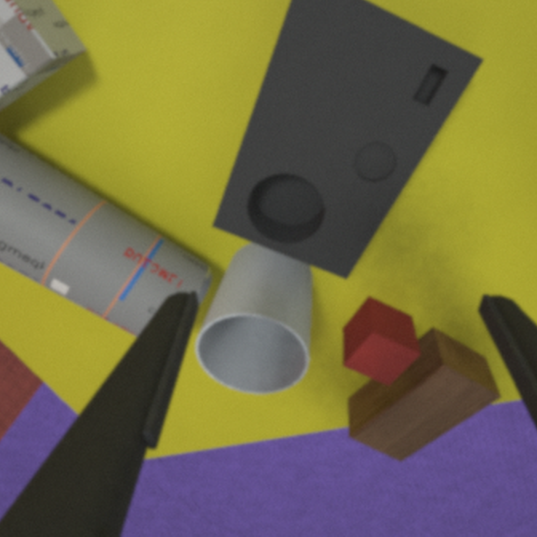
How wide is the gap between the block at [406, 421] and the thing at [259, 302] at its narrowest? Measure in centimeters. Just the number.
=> 7.7
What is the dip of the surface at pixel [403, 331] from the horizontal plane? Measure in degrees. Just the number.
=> 90
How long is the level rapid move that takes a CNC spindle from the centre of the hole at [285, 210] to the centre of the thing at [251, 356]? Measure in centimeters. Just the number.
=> 5.9
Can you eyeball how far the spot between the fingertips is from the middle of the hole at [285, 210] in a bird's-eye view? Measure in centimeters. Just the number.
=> 3.5
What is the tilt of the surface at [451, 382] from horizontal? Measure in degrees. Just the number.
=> 1
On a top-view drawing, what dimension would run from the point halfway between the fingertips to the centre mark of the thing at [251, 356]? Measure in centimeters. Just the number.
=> 9.1
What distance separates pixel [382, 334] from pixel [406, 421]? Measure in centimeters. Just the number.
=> 7.4
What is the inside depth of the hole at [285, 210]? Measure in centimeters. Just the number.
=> 2.0
